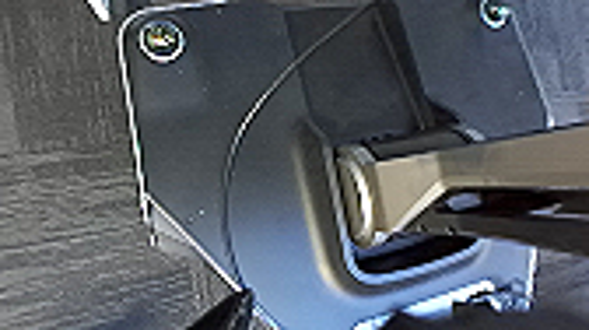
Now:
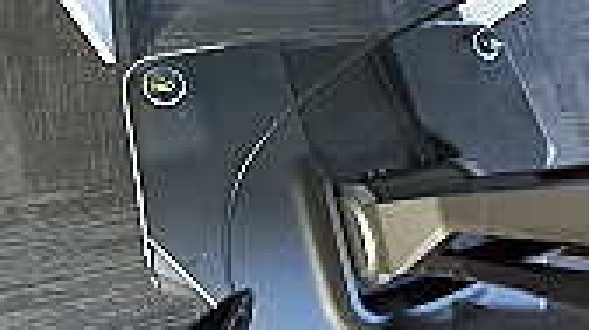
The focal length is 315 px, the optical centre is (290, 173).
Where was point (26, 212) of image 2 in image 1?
[22, 173]
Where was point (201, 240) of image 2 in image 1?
[198, 198]
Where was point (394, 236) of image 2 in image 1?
[391, 194]
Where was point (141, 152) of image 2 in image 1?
[138, 108]
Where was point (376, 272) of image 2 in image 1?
[372, 230]
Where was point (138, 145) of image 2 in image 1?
[134, 101]
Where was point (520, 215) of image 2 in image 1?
[520, 162]
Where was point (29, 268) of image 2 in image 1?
[25, 229]
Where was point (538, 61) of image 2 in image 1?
[544, 36]
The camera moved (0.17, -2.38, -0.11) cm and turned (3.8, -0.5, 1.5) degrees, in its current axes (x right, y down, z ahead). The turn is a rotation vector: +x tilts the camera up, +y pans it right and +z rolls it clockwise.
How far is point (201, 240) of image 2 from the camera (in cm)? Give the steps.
In image 1: (198, 198)
Lens distortion: small
Corrected for the turn = (198, 198) rotated by (-3.8, 0.5, -1.5) degrees = (201, 221)
Shift in y = 221 - 240 = -19 px
Pixels from centre = 221 - 173 = 48 px
Depth = (focal length * move down - pixels from centre * move ahead) / shift = (315 * (-2.38) - 48 * (-0.11)) / (-19) = (-749.7 - (-5.28)) / (-19) = -744.42 / (-19) = 39.2 cm
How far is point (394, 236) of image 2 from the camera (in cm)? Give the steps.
In image 1: (391, 194)
Lens distortion: small
Corrected for the turn = (391, 194) rotated by (-3.8, 0.5, -1.5) degrees = (395, 212)
Shift in y = 212 - 236 = -24 px
Pixels from centre = 212 - 173 = 39 px
Depth = (focal length * move down - pixels from centre * move ahead) / shift = (315 * (-2.38) - 39 * (-0.11)) / (-24) = (-749.7 - (-4.29)) / (-24) = -745.41 / (-24) = 31.1 cm
